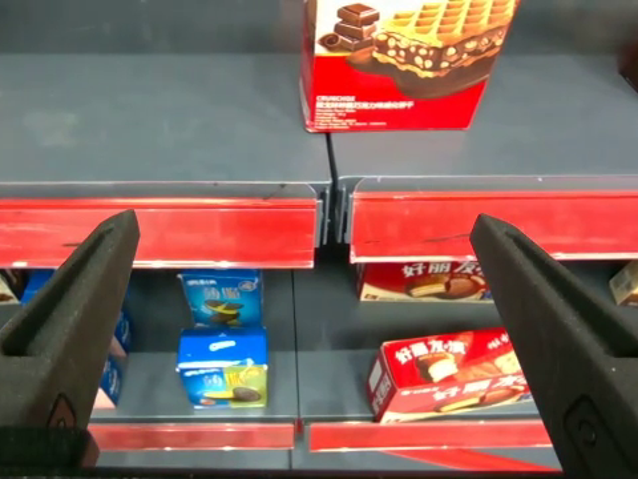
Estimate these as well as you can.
I want the one farther from the camera, the wafer carton near (406, 60) or the spot at (617, 347). Ranking the wafer carton near (406, 60) and the spot at (617, 347) by depth, the farther comes out as the wafer carton near (406, 60).
Give me the range from the camera to the spot at (448, 443). Looking through the camera, the spot at (448, 443) is about 56.6 centimeters away.
What distance is the spot at (124, 149) from the camera at? The range from the camera to the spot at (124, 149) is 24.6 centimeters.
